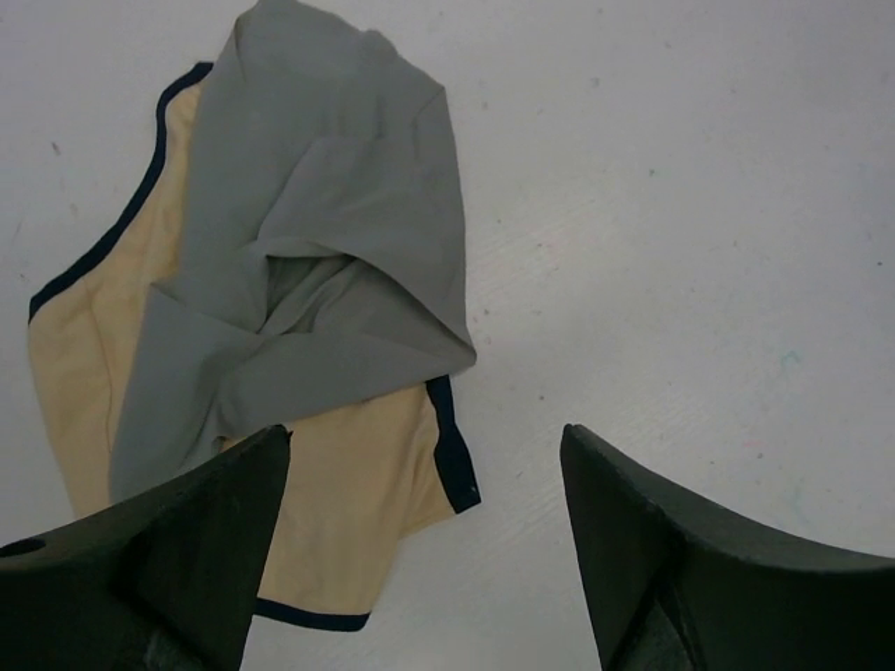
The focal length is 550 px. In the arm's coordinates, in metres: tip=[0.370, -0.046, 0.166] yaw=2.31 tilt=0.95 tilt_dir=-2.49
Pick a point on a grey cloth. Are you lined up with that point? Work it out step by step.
Grey cloth: at (315, 297)
Going straight down, the gripper lands at: (403, 413)
Error right in the picture ≈ -0.047 m
Error up in the picture ≈ 0.060 m
Picture right, in the arm's axes = (cos(yaw), sin(yaw)) = (cos(2.31), sin(2.31)) = (-0.674, 0.739)
Picture up, in the arm's axes = (-sin(yaw), cos(yaw)) = (-0.739, -0.674)
Move = error right × picture right + error up × picture up = -0.047 × (-0.674, 0.739) + 0.060 × (-0.739, -0.674) = (-0.013, -0.075) m
Goal = tip + move = (0.370, -0.046) + (-0.013, -0.075) = (0.357, -0.121) m
Distance to move = √((-0.013)² + (-0.075)²) = 0.076 m
Lined up (within 0.02 m)? 0.076 ≥ 0.02, so no
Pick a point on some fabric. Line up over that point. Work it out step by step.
Fabric: at (381, 467)
Going straight down, the gripper lands at: (403, 413)
Error right in the picture ≈ -0.011 m
Error up in the picture ≈ -0.027 m
Picture right, in the arm's axes = (cos(yaw), sin(yaw)) = (cos(2.31), sin(2.31)) = (-0.674, 0.739)
Picture up, in the arm's axes = (-sin(yaw), cos(yaw)) = (-0.739, -0.674)
Move = error right × picture right + error up × picture up = -0.011 × (-0.674, 0.739) + (-0.027) × (-0.739, -0.674) = (0.027, 0.010) m
Goal = tip + move = (0.370, -0.046) + (0.027, 0.010) = (0.397, -0.036) m
Distance to move = √(0.027² + 0.010²) = 0.029 m
Lined up to begin with (within 0.02 m)? 0.029 ≥ 0.02, so no
